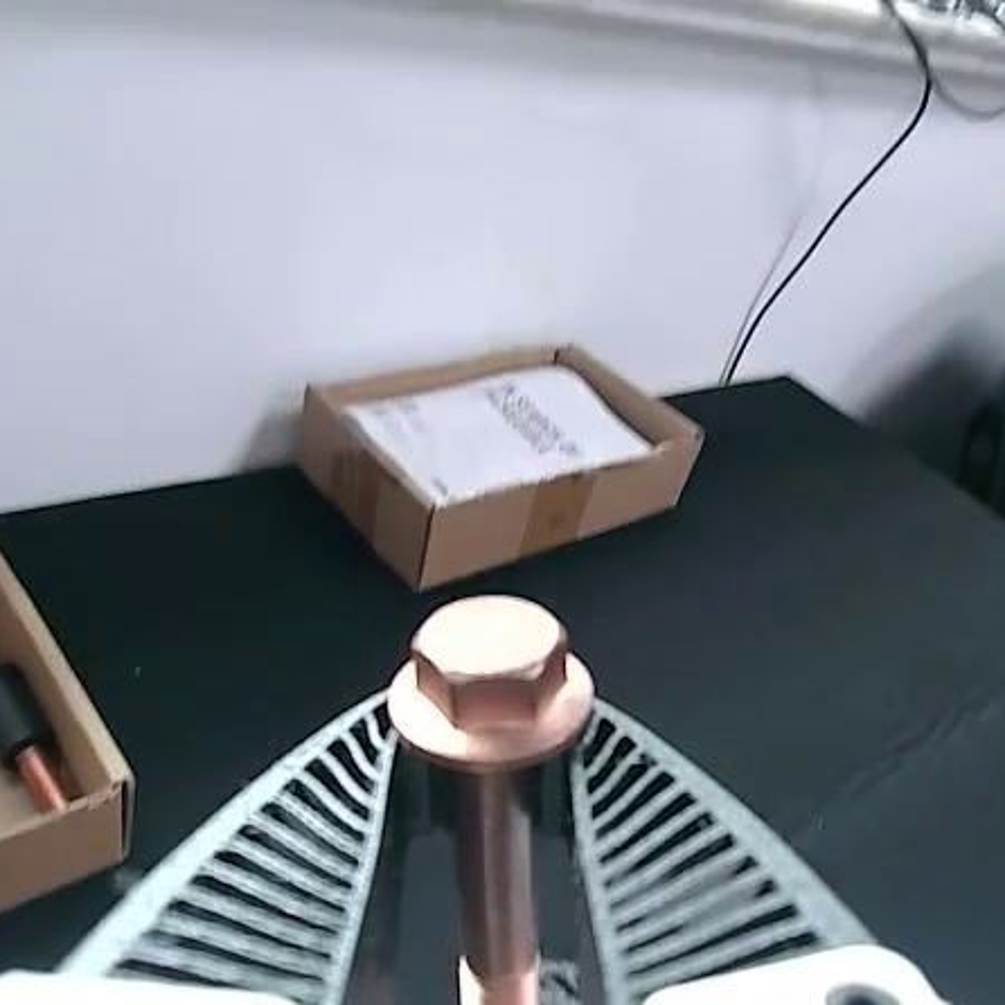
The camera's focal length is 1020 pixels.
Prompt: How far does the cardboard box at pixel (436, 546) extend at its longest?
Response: Probably 20.0 centimeters.

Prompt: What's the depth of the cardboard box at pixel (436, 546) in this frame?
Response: Its depth is about 45.0 centimeters.

